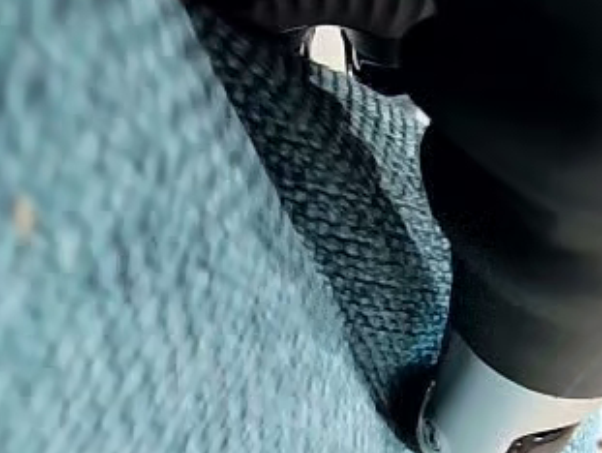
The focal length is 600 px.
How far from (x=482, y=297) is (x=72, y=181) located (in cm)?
4.6

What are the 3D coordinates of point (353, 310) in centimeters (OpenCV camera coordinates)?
(0.8, 1.2, 8.6)

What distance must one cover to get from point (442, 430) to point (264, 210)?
0.137ft

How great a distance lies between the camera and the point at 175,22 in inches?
2.58

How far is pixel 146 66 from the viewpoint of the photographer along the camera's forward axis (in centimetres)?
6.3

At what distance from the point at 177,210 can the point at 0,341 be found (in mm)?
22

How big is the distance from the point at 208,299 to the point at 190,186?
0.013 meters

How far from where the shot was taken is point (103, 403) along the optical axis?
0.061 meters

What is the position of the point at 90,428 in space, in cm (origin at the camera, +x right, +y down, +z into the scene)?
(-2.2, 2.1, 6.0)

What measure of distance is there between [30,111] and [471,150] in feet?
0.132

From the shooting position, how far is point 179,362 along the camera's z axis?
68mm

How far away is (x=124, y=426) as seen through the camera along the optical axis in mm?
63

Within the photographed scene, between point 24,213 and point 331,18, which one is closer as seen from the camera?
point 24,213

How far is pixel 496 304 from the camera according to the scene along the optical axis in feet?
0.226

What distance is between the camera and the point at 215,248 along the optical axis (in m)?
0.072

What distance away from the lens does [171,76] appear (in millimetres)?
65

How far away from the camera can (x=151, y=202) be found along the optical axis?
0.064 m

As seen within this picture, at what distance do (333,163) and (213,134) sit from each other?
0.86 inches

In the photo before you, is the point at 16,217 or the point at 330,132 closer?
the point at 16,217

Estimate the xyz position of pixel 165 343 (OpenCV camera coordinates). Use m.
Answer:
(-0.015, 0.013, 0.066)

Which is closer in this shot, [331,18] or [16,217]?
[16,217]
